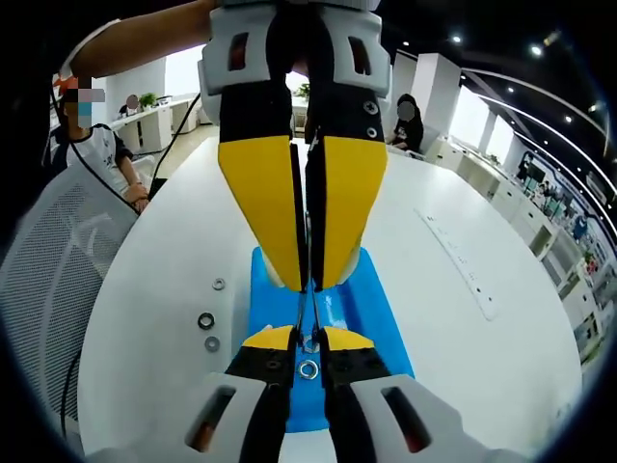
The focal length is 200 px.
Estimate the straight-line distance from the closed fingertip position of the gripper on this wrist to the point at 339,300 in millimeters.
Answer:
103

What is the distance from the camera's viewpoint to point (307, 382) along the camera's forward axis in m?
0.15

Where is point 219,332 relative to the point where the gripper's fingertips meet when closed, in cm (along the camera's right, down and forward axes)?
(-9.5, 3.5, 4.7)

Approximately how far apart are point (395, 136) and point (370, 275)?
2.24 m

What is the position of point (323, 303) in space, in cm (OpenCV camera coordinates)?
(1.4, 7.5, 21.7)

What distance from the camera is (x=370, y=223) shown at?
35.2cm

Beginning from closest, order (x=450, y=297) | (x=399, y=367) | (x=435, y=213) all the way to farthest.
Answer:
(x=399, y=367) < (x=450, y=297) < (x=435, y=213)

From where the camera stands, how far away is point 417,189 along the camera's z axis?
520 mm

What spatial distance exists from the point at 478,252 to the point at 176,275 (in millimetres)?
562

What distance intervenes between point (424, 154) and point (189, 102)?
4003 millimetres

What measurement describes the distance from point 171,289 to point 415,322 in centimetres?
29.7

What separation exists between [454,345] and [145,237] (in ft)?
1.53

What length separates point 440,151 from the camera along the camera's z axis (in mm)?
2869

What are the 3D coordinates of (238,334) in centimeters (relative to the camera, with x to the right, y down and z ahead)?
(-7.1, 9.7, 17.6)

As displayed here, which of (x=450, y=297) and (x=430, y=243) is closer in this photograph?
(x=450, y=297)

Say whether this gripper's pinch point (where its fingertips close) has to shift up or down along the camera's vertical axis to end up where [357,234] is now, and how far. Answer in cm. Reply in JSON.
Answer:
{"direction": "up", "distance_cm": 6.2}

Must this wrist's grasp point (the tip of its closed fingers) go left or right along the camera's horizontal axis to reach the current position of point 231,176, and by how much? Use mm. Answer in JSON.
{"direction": "left", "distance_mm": 26}

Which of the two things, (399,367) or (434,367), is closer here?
(399,367)

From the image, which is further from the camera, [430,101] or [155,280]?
[430,101]

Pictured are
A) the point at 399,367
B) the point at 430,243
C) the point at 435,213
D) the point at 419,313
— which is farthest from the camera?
the point at 435,213

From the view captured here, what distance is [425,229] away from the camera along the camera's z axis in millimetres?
371

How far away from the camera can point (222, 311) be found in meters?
0.19

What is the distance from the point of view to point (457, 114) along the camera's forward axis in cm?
302.0

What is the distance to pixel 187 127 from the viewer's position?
3049 mm

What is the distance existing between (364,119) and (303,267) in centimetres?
5.2

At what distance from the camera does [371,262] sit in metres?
0.20

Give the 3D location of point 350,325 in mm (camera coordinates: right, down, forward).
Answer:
(42, 96, 200)
